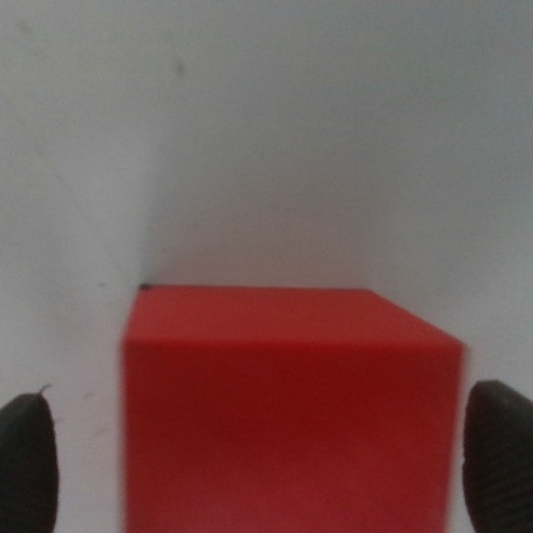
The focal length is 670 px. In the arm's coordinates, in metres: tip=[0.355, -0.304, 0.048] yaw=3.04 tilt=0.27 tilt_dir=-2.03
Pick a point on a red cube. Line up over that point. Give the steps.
Red cube: at (290, 407)
Spot straight below the gripper: (265, 430)
Error right in the image ≈ 0.003 m
Error up in the image ≈ 0.006 m
Image right, in the arm's axes = (cos(yaw), sin(yaw)) = (cos(3.04), sin(3.04)) = (-0.995, 0.101)
Image up, in the arm's axes = (-sin(yaw), cos(yaw)) = (-0.101, -0.995)
Move = error right × image right + error up × image up = 0.003 × (-0.995, 0.101) + 0.006 × (-0.101, -0.995) = (-0.004, -0.006) m
Goal = tip + move = (0.355, -0.304) + (-0.004, -0.006) = (0.351, -0.310) m
Length of the move = √((-0.004)² + (-0.006)²) = 0.007 m
Lined up before the move (within 0.02 m)? 0.007 < 0.02, so yes
